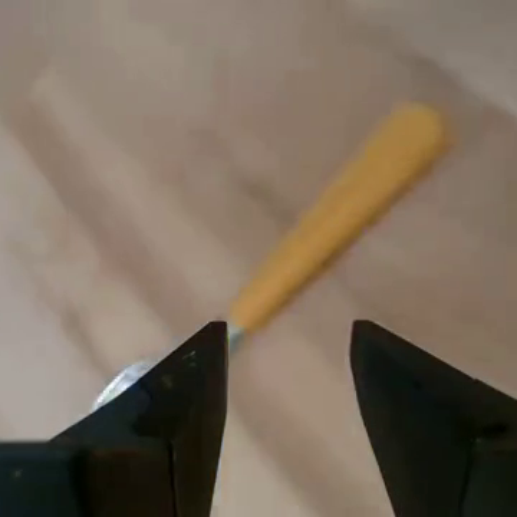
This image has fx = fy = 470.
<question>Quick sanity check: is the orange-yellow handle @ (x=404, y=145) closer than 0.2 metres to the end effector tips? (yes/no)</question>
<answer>Yes</answer>
